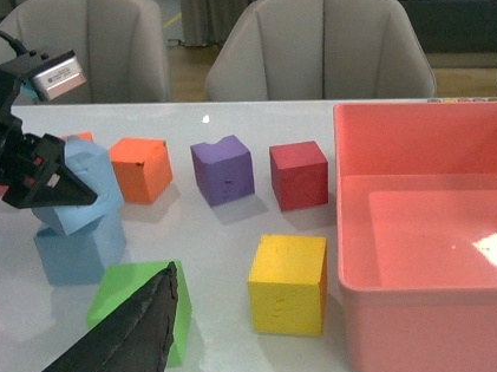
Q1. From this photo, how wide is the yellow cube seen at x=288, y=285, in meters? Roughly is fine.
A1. 0.06 meters

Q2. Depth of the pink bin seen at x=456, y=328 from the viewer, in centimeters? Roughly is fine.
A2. 33 centimeters

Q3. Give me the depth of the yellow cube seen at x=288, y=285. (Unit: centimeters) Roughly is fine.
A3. 38 centimeters

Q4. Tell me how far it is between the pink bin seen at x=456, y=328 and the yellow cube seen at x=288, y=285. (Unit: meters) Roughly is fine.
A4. 0.13 meters

